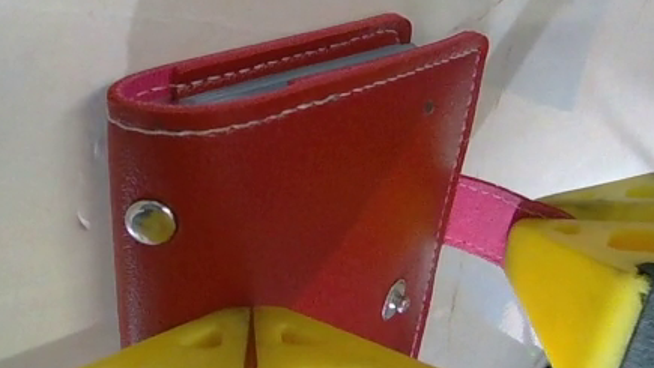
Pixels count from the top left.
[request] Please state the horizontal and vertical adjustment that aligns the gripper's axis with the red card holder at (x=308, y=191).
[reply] right by 0.9cm, up by 2.1cm
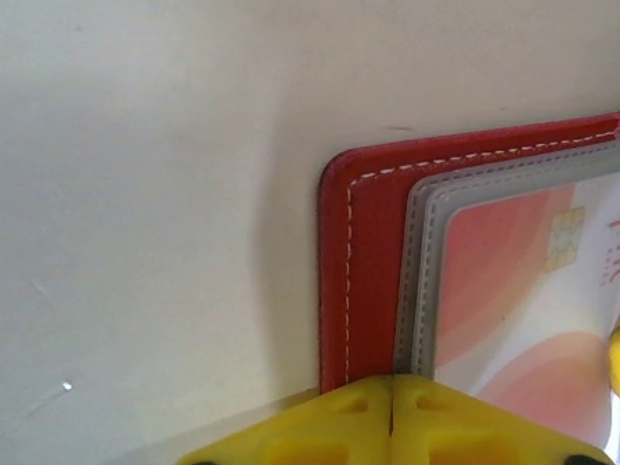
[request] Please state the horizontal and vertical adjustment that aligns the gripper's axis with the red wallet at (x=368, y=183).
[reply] left by 0.3cm, up by 4.2cm
